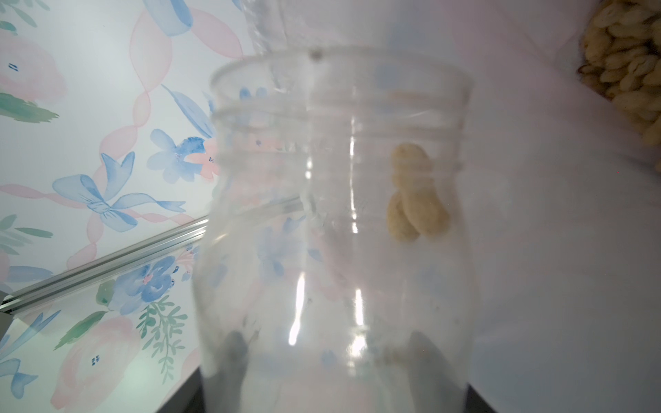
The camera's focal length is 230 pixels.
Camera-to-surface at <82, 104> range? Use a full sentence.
The camera is separated from the surface at <82, 104> by 0.362 meters.

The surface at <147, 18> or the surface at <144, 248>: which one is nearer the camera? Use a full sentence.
Of the surface at <147, 18> and the surface at <144, 248>, nearest the camera position is the surface at <147, 18>.

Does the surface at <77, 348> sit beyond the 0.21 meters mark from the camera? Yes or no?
Yes

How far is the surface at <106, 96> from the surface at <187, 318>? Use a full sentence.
Taking depth into account, the surface at <106, 96> and the surface at <187, 318> are 0.378 meters apart.

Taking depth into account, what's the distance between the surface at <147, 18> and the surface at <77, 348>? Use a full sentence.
The distance of the surface at <147, 18> from the surface at <77, 348> is about 0.553 meters.

